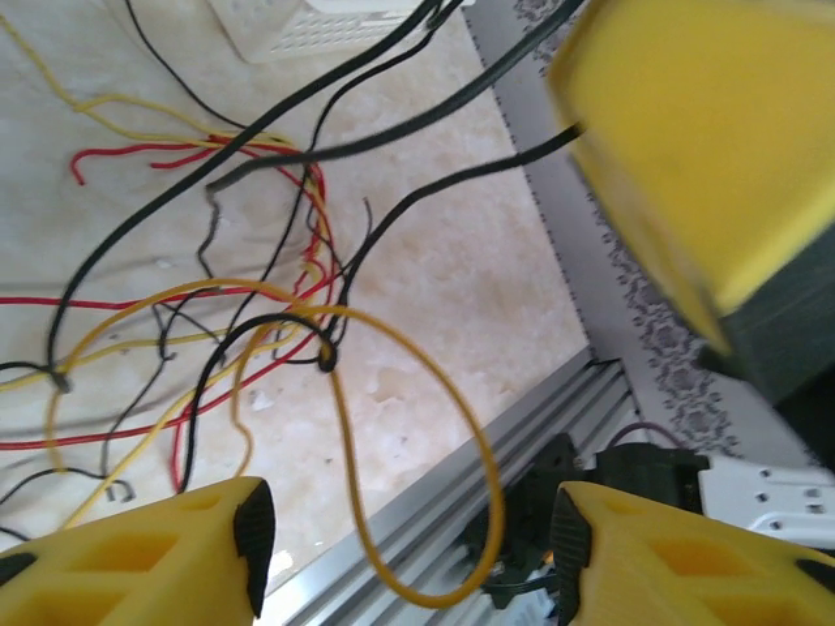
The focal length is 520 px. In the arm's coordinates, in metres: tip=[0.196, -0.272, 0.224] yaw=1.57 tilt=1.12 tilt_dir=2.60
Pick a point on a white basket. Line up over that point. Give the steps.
White basket: pixel (268, 29)
Going straight down, the gripper lands at: (72, 527)
Offset right in the image ≈ 0.028 m
Offset up in the image ≈ 0.309 m
Image right, in the arm's axes = (cos(yaw), sin(yaw)) = (cos(1.57), sin(1.57)) = (0.001, 1.000)
Image up, in the arm's axes = (-sin(yaw), cos(yaw)) = (-1.000, 0.001)
Move = offset right * image right + offset up * image up = 0.028 * (0.001, 1.000) + 0.309 * (-1.000, 0.001) = (-0.309, 0.028) m
Target = tip + move = (0.196, -0.272) + (-0.309, 0.028) = (-0.113, -0.244) m
Distance to move = sqrt((-0.309)^2 + 0.028^2) = 0.310 m
Lined up to begin with (within 0.02 m)? 0.310 >= 0.02, so no
